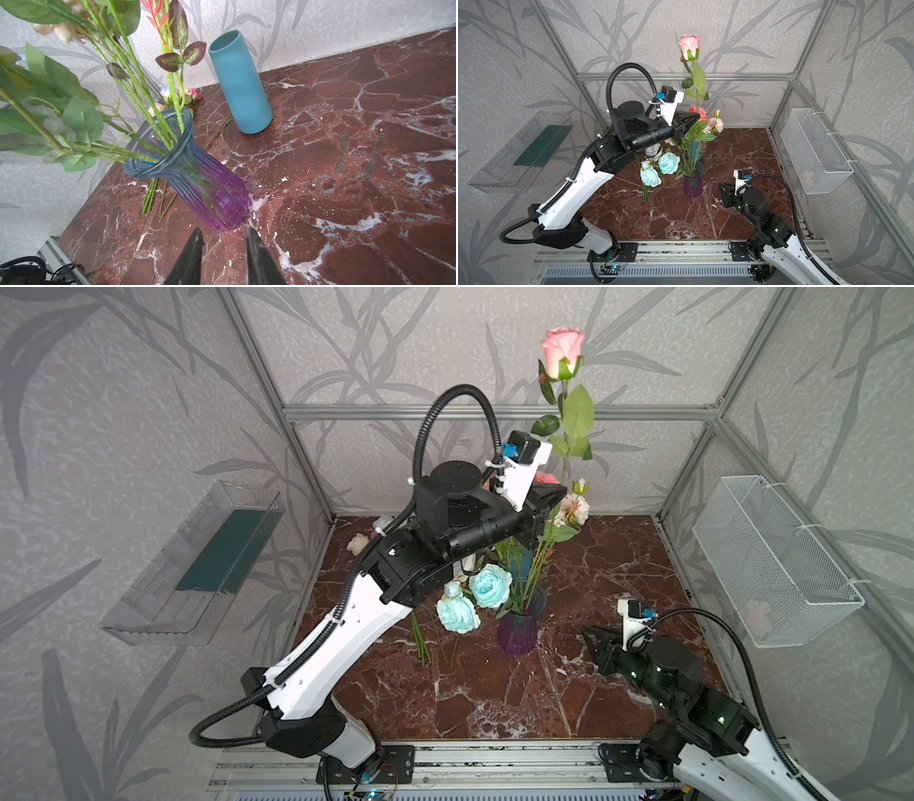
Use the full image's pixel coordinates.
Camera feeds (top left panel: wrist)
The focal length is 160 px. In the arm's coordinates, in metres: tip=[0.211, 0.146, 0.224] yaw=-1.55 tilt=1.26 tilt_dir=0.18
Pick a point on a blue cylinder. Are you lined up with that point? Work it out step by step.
Blue cylinder: at (240, 84)
Going straight down, the gripper lands at: (286, 276)
Offset right in the image ≈ 0.012 m (measured in the arm's xy plane; from this camera angle, the point appears left of the landing spot)
Offset up in the image ≈ 0.284 m
Image right, in the arm's axes = (cos(yaw), sin(yaw)) = (cos(-1.55), sin(-1.55)) = (0.021, -1.000)
Image up, in the arm's axes = (-sin(yaw), cos(yaw)) = (1.000, 0.021)
Move = offset right * image right + offset up * image up = 0.012 * (0.021, -1.000) + 0.284 * (1.000, 0.021) = (0.284, -0.006) m
Target = tip + move = (0.211, 0.146) + (0.284, -0.006) = (0.495, 0.140) m
Distance to move = sqrt(0.284^2 + (-0.006)^2) = 0.284 m
Lined up (within 0.02 m)? 0.284 >= 0.02, so no
